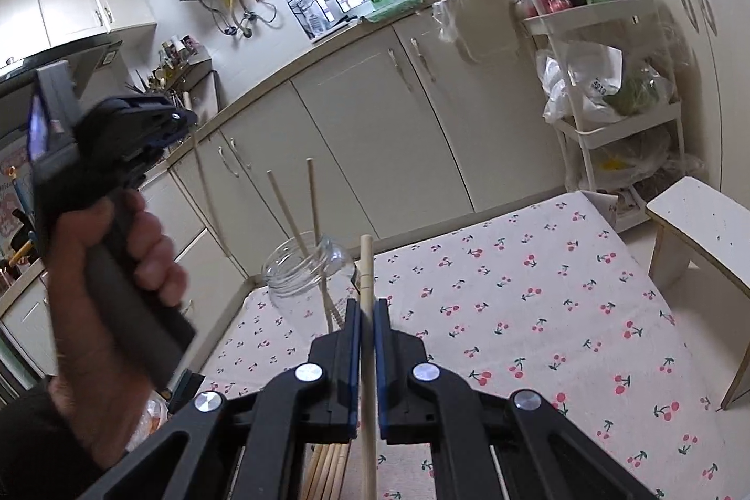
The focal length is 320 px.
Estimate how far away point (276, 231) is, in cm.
134.0
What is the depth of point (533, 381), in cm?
19.1
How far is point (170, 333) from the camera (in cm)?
14.2
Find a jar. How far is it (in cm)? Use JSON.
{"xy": [293, 278], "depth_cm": 25.7}
